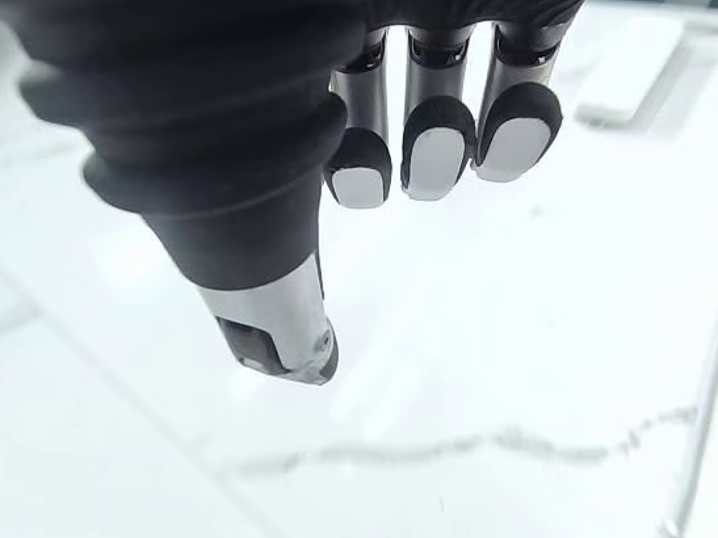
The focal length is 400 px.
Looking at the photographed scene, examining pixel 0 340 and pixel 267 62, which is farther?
pixel 0 340

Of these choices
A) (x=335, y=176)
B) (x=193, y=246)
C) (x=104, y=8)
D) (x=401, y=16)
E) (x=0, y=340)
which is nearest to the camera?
(x=104, y=8)

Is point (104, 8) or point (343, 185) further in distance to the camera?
point (343, 185)

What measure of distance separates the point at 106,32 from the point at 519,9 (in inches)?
2.84

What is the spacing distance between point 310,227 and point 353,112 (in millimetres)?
63

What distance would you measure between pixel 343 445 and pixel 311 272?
0.227 meters

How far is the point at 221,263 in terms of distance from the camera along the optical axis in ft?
0.197

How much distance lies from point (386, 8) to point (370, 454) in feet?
0.827

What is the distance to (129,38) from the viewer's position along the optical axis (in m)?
0.038

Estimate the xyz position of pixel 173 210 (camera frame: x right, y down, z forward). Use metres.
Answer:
(-0.024, -0.007, 0.050)

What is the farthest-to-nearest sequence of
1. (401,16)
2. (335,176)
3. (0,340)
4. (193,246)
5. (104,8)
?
(0,340), (335,176), (401,16), (193,246), (104,8)

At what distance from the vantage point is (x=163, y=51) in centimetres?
3.9

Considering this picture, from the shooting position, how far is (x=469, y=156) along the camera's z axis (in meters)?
0.117

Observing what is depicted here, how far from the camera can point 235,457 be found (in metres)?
0.276

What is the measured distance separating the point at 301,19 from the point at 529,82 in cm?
8.0

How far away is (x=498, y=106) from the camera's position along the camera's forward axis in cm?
10.9

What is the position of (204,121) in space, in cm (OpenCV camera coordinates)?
(-1.7, -1.7, 4.5)

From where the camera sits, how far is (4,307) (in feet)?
1.281

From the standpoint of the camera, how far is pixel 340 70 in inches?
4.36

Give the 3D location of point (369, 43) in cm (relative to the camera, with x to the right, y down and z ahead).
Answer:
(0.3, -5.6, 10.0)

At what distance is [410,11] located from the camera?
0.078m

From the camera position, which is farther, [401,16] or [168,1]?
[401,16]
